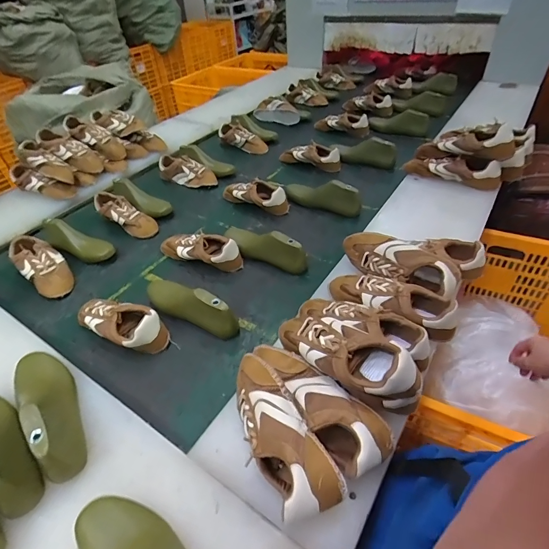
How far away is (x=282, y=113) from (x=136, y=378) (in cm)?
129.7

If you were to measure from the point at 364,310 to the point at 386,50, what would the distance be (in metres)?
2.21

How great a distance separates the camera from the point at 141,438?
1.711ft

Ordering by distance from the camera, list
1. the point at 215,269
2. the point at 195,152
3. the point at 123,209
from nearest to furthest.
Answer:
1. the point at 215,269
2. the point at 123,209
3. the point at 195,152

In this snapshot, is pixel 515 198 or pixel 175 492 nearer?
pixel 175 492

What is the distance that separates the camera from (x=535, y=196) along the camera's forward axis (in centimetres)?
132.8

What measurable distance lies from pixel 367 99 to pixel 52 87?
1485 mm

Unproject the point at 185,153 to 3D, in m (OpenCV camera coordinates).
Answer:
(-0.315, -0.429, 1.227)

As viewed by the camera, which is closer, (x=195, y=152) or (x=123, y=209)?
(x=123, y=209)

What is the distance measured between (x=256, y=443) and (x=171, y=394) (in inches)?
9.64

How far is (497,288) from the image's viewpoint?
1.10 m

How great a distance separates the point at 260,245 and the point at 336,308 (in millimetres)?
292

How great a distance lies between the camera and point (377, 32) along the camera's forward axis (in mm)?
1973

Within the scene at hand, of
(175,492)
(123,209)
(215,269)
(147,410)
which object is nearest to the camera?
(175,492)

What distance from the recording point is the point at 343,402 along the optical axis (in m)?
0.46

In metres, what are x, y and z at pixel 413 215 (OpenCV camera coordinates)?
(0.388, -0.165, 0.968)

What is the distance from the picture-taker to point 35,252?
2.790 ft

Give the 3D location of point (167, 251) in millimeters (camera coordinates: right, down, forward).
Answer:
(-274, -58, 888)

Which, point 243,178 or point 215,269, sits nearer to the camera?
point 215,269

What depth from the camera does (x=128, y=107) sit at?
57.30 inches

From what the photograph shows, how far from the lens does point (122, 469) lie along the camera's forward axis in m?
0.49

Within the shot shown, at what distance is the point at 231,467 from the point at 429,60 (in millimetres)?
2501

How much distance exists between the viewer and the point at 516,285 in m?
1.07
